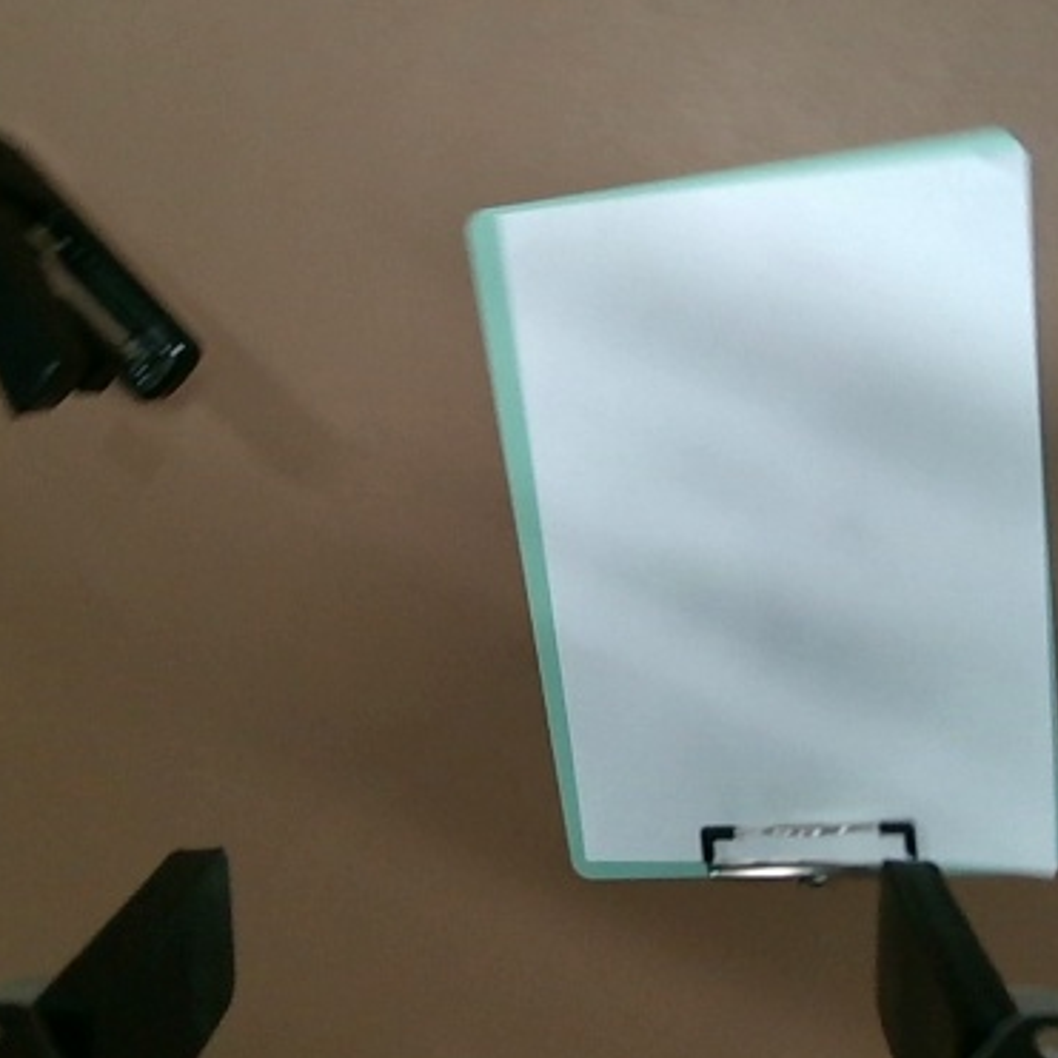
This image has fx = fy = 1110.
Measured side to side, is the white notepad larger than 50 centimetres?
no
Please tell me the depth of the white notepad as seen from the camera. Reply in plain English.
Its depth is about 45.4 centimetres.
